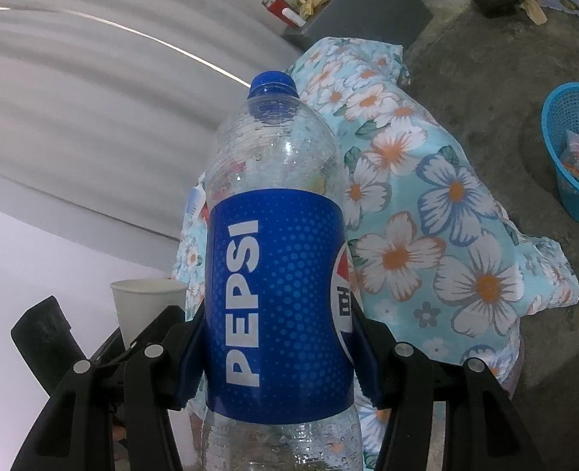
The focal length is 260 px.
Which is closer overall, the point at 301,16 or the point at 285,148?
the point at 285,148

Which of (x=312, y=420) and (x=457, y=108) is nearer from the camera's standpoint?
(x=312, y=420)

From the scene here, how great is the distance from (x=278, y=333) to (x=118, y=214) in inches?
64.37

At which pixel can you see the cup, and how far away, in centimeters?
[144, 303], 17.8 centimeters

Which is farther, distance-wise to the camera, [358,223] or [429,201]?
[358,223]

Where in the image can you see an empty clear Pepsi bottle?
(275, 295)

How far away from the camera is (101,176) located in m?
1.15

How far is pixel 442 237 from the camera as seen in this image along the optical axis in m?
0.16

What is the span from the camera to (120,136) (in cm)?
105.6

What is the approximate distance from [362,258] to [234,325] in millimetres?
148

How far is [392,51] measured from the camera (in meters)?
0.45

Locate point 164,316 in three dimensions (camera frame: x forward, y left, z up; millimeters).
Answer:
(181, 97, -63)

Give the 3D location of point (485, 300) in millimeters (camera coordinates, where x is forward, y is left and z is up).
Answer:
(121, -118, -39)

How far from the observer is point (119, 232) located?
1.32 m

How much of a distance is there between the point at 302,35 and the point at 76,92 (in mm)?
1073

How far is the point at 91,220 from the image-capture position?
1.21m

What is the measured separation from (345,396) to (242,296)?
0.163 ft

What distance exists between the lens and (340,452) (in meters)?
0.06

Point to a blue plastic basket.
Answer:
(577,154)

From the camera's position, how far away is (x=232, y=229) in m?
0.09
